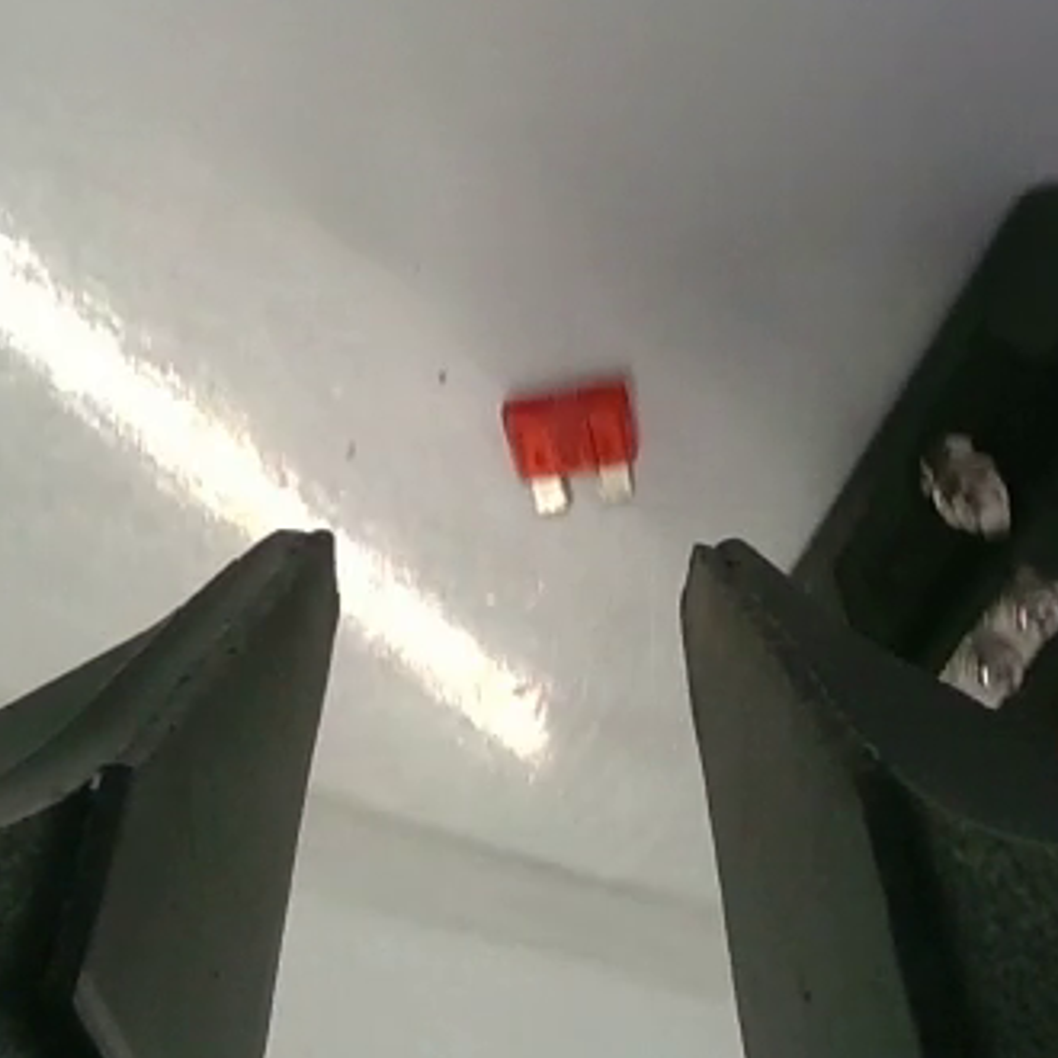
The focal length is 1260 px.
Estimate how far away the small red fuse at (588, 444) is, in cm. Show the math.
Real span ≈ 1.9 cm
Endpoints: (513, 458), (636, 436)
Span in the image = √((636 − 513)² + (458 − 436)²) = 125 px
Depth = focal length × real span ÷ span in the image = 1260 × 1.9 ÷ 125 = 19.2 cm
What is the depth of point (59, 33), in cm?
17.3
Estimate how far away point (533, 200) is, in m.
0.180
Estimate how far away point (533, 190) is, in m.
0.179
